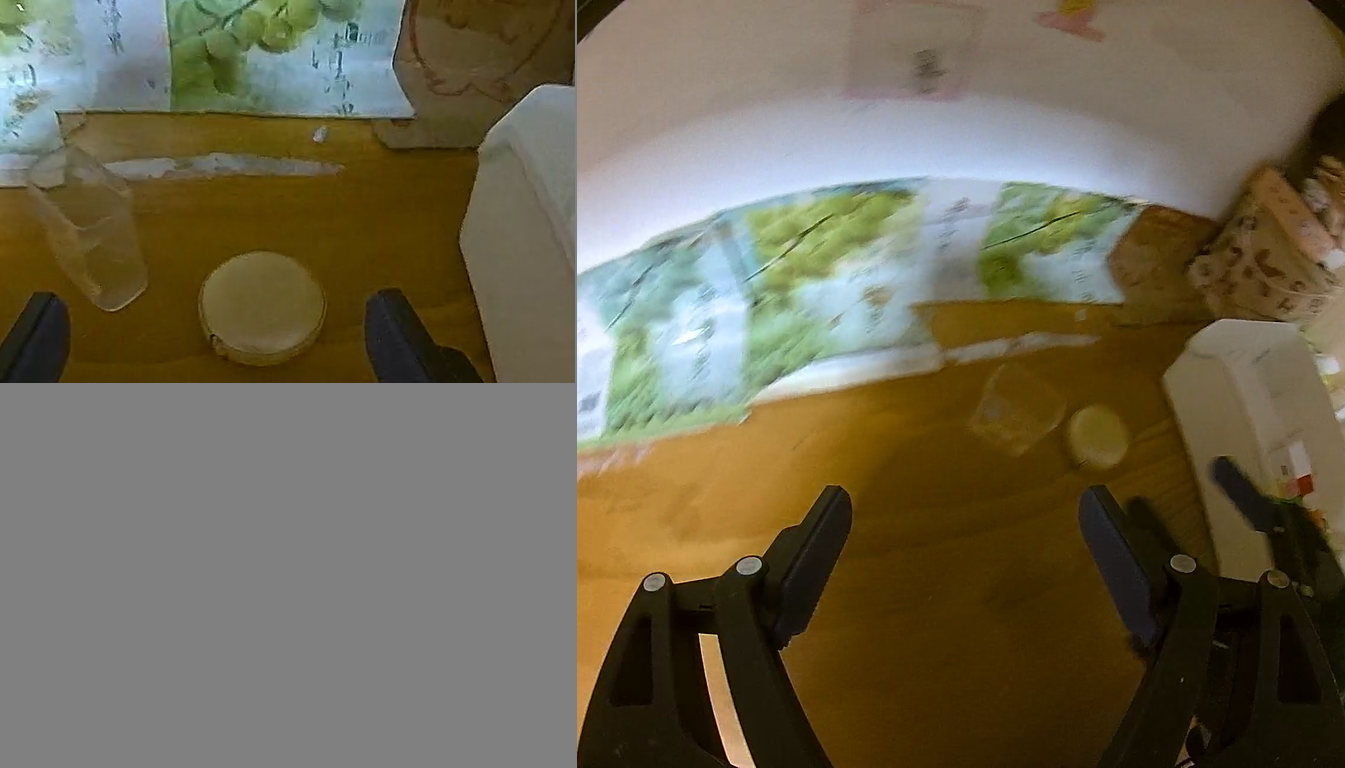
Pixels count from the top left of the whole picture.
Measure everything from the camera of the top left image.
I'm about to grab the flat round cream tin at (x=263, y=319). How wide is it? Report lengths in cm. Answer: 5.2 cm
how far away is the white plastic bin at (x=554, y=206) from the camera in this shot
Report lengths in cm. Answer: 15.5 cm
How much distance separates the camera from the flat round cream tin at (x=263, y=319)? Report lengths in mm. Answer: 209 mm
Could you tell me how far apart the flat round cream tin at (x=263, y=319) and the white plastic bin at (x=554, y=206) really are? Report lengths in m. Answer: 0.121 m
